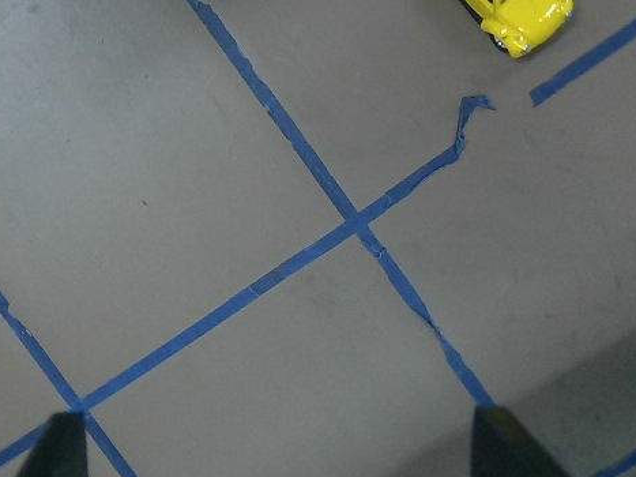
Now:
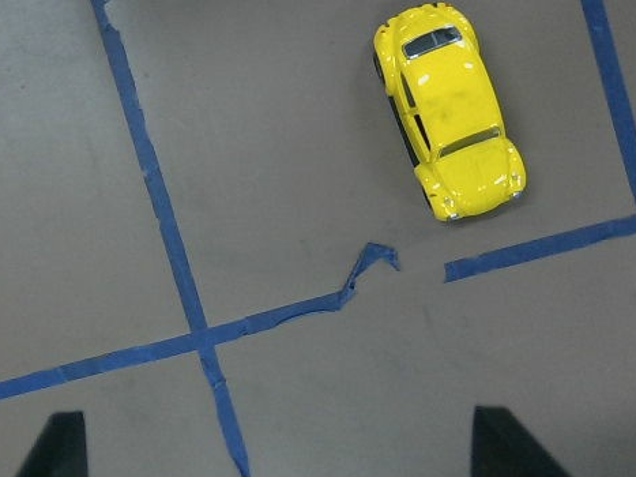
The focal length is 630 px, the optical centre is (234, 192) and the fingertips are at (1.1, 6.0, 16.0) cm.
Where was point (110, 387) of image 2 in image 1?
[296, 288]
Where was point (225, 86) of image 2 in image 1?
[307, 16]
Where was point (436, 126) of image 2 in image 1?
out of view
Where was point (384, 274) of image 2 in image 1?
[484, 117]
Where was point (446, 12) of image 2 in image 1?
out of view
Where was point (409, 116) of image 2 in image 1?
out of view
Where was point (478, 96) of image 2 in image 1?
out of view
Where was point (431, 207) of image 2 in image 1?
[504, 49]
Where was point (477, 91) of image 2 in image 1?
out of view
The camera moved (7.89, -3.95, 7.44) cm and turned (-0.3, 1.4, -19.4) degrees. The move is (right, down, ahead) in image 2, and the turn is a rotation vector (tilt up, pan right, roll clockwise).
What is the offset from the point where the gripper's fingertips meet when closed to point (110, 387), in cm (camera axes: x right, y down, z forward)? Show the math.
Same point in image 1: (296, 288)
Lens distortion: small
Corrected for the turn = (296, 288) rotated by (0.3, -1.4, 19.4) degrees = (246, 297)
Disparity in x = 246 - 110 = 136 px
Pixels from centre = 246 - 234 = 12 px
Depth = (focal length * move right - pixels from centre * move ahead) / disparity = (630 * 7.89 - 12 * 7.44) / 136 = (4970.7 - 89.28) / 136 = 4881.42 / 136 = 35.9 cm
Right of the camera = (x - centre x) * depth / focal length = (110 - 234) * 35.9 / 630 = -7.1 cm
Down from the camera = (y - centre y) * depth / focal length = (387 - 192) * 35.9 / 630 = 11.1 cm
From the fingertips = (right, down, depth) - fingertips = (-7.1, 11.1, 35.9) - (1.1, 6.0, 16.0) = (-8.2, 5.1, 19.9) cm
Between the fingers? no
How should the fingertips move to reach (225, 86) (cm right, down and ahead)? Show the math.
Same point in image 1: (307, 16)
Lens distortion: small
Corrected for the turn = (307, 16) rotated by (0.3, -1.4, 19.4) degrees = (346, 45)
Disparity in x = 346 - 225 = 121 px
Pixels from centre = 346 - 234 = 112 px
Depth = (focal length * move right - pixels from centre * move ahead) / disparity = (630 * 7.89 - 112 * 7.44) / 121 = (4970.7 - 833.28) / 121 = 4137.42 / 121 = 34.2 cm
Right of the camera = (x - centre x) * depth / focal length = (225 - 234) * 34.2 / 630 = -0.5 cm
Down from the camera = (y - centre y) * depth / focal length = (86 - 192) * 34.2 / 630 = -5.8 cm
From the fingertips = (right, down, depth) - fingertips = (-0.5, -5.8, 34.2) - (1.1, 6.0, 16.0) = (-1.6, -11.8, 18.2) cm
Between the fingers? no
